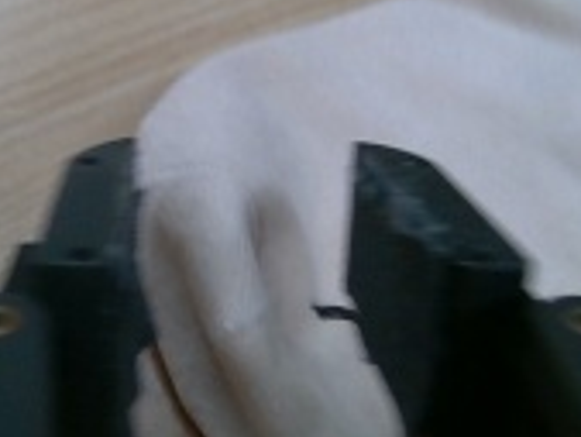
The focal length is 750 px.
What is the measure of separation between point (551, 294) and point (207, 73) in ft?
0.233

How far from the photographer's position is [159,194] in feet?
0.369

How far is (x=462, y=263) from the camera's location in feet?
0.251

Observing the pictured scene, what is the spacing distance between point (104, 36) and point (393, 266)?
0.091 meters

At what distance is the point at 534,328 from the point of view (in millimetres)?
74

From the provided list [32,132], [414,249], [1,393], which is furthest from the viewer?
[32,132]

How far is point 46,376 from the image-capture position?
0.061 m

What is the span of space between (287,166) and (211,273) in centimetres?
3.1

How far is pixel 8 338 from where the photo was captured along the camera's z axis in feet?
0.213

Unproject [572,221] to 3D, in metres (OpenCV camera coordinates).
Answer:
(0.052, 0.000, 0.151)

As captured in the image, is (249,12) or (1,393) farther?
(249,12)

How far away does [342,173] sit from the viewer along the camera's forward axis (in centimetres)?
13.5

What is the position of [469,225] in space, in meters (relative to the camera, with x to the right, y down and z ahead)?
(0.019, 0.001, 0.084)

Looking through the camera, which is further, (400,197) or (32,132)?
(32,132)

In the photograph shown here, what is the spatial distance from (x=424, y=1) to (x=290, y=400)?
0.101 meters

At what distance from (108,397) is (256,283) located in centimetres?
3.7

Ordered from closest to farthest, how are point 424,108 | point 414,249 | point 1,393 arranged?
point 1,393 → point 414,249 → point 424,108

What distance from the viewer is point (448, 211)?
8.6 cm

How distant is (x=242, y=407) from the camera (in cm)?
11.6

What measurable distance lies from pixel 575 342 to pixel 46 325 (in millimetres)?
48

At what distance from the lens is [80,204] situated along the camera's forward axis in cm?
8.3

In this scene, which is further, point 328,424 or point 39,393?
point 328,424

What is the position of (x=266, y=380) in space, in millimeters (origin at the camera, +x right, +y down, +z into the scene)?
(-4, 24, 115)
